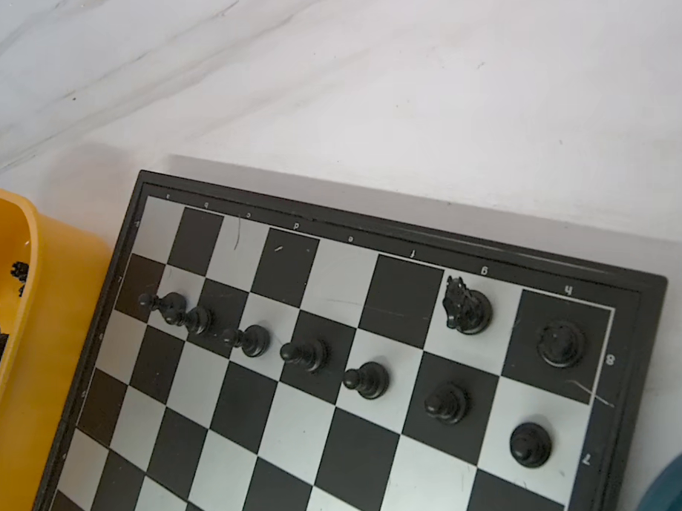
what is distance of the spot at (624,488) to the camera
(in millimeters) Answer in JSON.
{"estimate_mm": 178}
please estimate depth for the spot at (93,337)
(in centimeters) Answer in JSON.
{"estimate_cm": 33.8}
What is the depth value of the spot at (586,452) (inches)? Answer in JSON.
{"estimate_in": 6.8}
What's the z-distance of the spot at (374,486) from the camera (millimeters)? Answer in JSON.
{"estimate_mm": 214}
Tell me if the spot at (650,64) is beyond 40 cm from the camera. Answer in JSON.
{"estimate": false}
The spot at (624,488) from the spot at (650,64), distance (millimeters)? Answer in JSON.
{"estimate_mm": 170}
